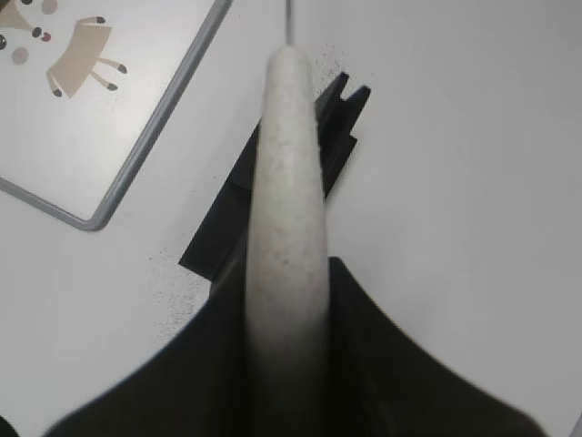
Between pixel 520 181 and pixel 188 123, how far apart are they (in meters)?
0.285

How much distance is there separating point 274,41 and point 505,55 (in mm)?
197

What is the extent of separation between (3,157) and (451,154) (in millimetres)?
351

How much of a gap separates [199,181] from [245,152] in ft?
0.143

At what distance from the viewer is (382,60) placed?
0.370m

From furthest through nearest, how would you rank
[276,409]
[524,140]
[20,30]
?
1. [524,140]
2. [20,30]
3. [276,409]

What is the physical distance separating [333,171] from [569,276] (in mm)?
234

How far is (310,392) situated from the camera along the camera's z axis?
0.092 m

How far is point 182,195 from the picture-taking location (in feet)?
1.157

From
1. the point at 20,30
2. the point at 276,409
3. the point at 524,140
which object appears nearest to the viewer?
the point at 276,409

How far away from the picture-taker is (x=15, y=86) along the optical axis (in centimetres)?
32.9

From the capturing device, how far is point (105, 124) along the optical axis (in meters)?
0.338

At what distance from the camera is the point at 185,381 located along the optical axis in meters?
0.068

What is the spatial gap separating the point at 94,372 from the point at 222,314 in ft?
1.017

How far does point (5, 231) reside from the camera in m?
0.334

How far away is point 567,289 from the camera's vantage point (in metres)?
0.400

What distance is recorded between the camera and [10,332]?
33.7 centimetres

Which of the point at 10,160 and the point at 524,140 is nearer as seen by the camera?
the point at 10,160

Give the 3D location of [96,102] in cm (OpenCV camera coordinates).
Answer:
(-14.7, -7.4, 33.7)

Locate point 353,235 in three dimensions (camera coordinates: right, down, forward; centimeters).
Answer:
(5.0, 2.8, 37.2)

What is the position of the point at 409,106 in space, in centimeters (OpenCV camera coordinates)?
(9.8, -7.9, 37.4)
